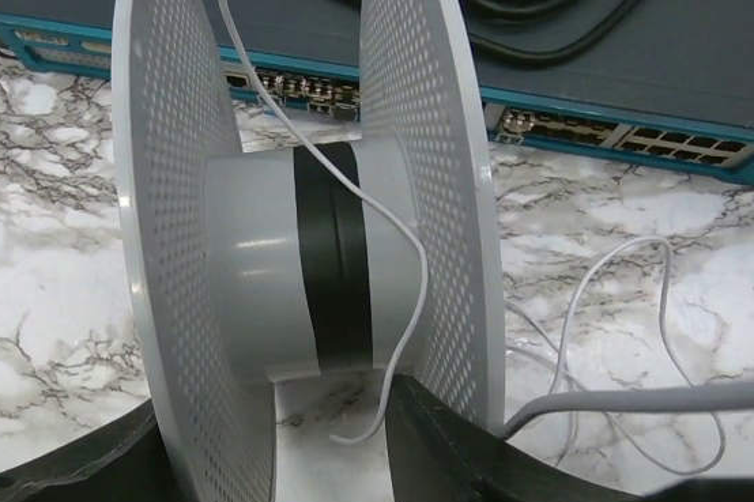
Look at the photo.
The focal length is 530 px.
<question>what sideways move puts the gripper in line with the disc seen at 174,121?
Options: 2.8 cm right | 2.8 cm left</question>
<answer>2.8 cm left</answer>
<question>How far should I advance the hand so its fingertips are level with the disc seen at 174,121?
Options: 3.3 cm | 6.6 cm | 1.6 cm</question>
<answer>3.3 cm</answer>
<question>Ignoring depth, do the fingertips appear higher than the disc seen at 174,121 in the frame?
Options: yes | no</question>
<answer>no</answer>
